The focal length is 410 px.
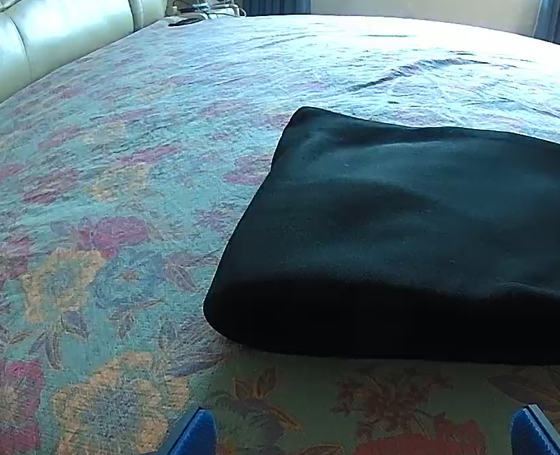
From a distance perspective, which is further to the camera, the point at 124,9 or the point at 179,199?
the point at 124,9

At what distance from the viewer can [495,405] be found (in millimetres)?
161

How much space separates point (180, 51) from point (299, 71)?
0.413 m

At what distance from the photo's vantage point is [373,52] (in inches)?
30.83

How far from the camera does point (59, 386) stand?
0.191 meters

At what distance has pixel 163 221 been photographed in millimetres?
306

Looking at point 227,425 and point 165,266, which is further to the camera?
point 165,266

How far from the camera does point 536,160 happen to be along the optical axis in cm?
27.0

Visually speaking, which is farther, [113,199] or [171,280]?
[113,199]

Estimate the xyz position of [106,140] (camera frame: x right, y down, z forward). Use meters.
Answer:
(-0.217, -0.113, 0.473)

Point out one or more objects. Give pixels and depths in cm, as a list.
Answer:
- black pants (449, 241): 19.9 cm
- floral bed (25, 267): 28.0 cm

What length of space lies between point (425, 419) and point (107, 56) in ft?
3.905

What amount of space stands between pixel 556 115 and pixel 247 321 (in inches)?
22.94

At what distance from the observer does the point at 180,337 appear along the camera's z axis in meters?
0.213

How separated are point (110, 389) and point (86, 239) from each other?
0.149 m

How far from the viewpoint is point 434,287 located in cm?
17.0

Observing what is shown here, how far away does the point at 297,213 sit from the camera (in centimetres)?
22.8

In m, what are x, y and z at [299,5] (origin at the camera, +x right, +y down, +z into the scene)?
(0.058, -1.586, 2.640)
